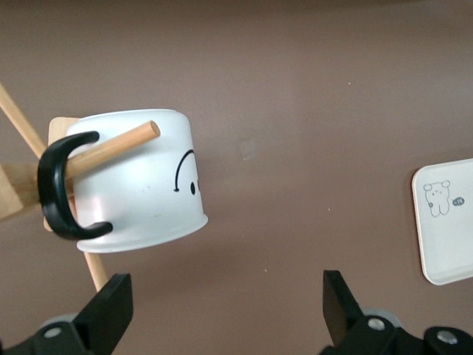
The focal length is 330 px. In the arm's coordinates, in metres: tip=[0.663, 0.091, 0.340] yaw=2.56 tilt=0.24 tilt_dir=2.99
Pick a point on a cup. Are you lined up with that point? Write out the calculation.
Cup: at (138, 182)
Going straight down, the gripper lands at: (194, 200)
Error right in the picture ≈ -0.049 m
Error up in the picture ≈ 0.048 m
Picture right, in the arm's axes = (cos(yaw), sin(yaw)) = (cos(2.56), sin(2.56)) = (-0.836, 0.549)
Picture up, in the arm's axes = (-sin(yaw), cos(yaw)) = (-0.549, -0.836)
Move = error right × picture right + error up × picture up = -0.049 × (-0.836, 0.549) + 0.048 × (-0.549, -0.836) = (0.015, -0.067) m
Goal = tip + move = (0.663, 0.091) + (0.015, -0.067) = (0.678, 0.024) m
Length of the move = √(0.015² + (-0.067)²) = 0.069 m
Lined up (within 0.02 m)? 0.069 ≥ 0.02, so no
